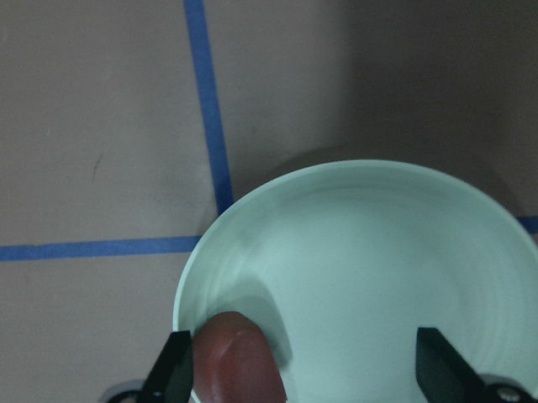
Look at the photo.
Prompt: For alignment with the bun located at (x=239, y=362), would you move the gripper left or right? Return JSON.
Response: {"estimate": "left"}

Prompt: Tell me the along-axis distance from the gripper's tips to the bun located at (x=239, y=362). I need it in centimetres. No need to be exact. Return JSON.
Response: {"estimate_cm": 2}

